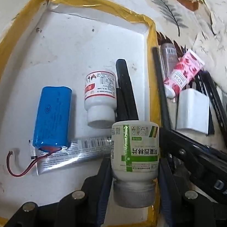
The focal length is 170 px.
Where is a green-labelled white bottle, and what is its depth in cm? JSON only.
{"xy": [135, 149], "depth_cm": 10.1}
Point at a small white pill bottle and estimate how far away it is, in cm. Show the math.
Pixel: (100, 97)
Opposite edges: (100, 71), (100, 128)
Size in the image = 128 - 71 = 57 px
Real size: about 6.1 cm
Distance from the camera = focal length * real size / size in the image = 170 * 6.1 / 57 = 18.2 cm
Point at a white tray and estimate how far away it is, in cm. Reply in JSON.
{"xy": [1, 88], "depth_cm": 14.2}
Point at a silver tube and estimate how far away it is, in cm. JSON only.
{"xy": [70, 156], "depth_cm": 15.6}
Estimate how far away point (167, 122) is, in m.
0.184
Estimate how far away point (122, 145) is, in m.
0.103
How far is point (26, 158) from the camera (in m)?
0.146
